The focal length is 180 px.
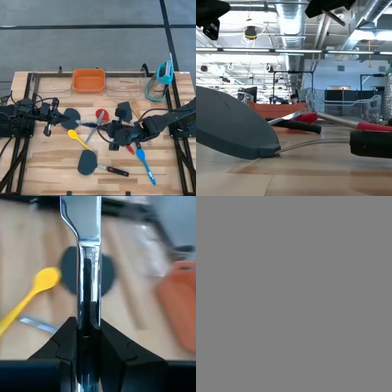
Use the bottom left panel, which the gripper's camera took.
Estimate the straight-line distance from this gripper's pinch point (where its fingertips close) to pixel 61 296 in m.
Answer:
0.257

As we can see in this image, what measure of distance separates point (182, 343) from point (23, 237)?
0.426m

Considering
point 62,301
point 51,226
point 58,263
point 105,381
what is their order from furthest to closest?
point 51,226 → point 58,263 → point 62,301 → point 105,381

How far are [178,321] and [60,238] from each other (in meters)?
0.333

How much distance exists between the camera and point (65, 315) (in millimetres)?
340

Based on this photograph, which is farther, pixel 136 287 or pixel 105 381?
pixel 136 287

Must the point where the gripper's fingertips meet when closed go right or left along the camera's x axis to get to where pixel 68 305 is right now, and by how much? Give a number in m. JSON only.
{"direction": "left", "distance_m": 0.051}

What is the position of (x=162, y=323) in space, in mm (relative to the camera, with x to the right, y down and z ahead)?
(143, 67, 434)

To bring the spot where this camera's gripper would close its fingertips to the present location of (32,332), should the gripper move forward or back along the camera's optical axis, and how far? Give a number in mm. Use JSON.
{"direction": "forward", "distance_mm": 187}

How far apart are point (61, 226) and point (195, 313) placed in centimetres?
41.1

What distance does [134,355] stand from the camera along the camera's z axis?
0.213 ft

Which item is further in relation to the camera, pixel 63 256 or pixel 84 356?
pixel 63 256

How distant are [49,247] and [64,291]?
12.1cm

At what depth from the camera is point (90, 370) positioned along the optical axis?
8.6 centimetres

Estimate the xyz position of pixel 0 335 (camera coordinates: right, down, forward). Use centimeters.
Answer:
(-15.9, 6.9, 27.0)

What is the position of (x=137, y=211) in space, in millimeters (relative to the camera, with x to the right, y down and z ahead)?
(133, -283, 635)

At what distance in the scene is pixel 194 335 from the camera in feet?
1.248

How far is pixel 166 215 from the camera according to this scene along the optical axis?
2.266 feet

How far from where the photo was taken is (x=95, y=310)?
91 millimetres

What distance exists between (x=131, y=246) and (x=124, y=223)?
4.05 inches

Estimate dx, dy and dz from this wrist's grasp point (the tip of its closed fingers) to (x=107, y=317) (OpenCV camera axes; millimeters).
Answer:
(25, 29, 270)

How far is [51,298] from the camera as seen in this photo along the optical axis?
1.134ft

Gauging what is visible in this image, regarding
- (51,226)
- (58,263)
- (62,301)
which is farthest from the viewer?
(51,226)

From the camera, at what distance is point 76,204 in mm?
87

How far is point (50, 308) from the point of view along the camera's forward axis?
1.097ft

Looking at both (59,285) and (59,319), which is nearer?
(59,319)

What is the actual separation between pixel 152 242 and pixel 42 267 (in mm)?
382
